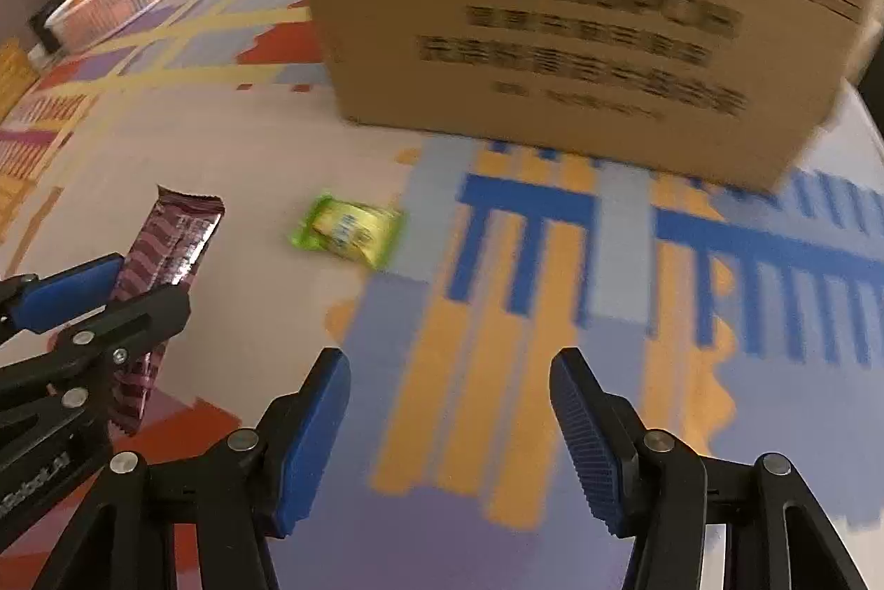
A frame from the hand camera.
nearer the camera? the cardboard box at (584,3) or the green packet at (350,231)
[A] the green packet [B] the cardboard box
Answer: [B] the cardboard box
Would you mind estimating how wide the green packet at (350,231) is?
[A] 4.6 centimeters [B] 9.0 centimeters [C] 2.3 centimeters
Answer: [C] 2.3 centimeters
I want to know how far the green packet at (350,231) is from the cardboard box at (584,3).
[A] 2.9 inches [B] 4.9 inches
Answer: [B] 4.9 inches
